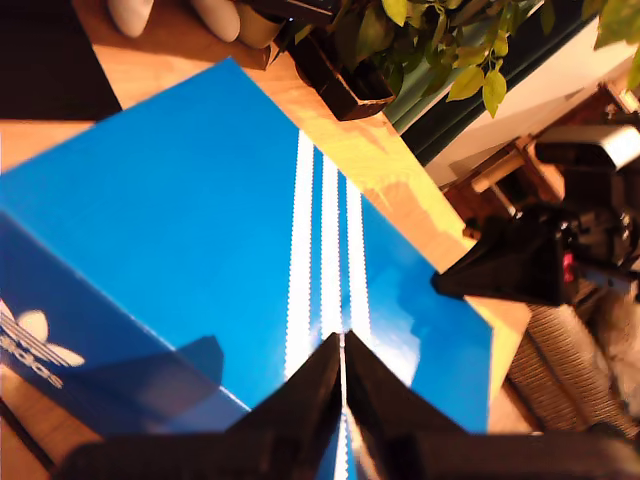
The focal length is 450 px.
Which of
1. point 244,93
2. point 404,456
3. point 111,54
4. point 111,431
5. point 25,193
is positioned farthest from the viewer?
point 111,54

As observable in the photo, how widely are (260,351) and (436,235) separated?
47.4 centimetres

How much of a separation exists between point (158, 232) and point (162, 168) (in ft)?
0.123

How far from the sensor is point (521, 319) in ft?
2.229

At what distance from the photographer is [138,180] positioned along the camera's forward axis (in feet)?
0.683

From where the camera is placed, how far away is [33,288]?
185mm

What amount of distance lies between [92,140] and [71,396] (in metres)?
0.131

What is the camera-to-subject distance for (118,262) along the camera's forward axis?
183 millimetres

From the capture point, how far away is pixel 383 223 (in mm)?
337

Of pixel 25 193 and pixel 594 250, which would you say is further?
pixel 594 250

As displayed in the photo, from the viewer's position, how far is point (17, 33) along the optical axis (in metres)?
0.345

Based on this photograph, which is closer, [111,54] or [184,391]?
[184,391]

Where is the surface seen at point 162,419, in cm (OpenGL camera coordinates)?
(-8.0, -8.1, -21.6)

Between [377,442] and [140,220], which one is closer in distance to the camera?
[377,442]

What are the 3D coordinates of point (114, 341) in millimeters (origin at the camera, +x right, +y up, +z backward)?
(-90, -38, -188)

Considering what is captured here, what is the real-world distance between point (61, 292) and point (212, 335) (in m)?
0.061

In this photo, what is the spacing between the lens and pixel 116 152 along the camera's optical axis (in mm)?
208

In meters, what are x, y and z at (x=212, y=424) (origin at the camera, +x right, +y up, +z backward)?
(-0.053, -0.079, -0.203)

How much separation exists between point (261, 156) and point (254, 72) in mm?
314

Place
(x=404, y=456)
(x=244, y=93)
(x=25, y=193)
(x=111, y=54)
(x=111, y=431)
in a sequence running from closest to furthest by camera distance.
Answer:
1. (x=404, y=456)
2. (x=25, y=193)
3. (x=111, y=431)
4. (x=244, y=93)
5. (x=111, y=54)

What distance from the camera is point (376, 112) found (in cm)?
68.7

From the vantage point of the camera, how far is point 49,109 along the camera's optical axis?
0.334 m

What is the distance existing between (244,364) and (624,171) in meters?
0.318
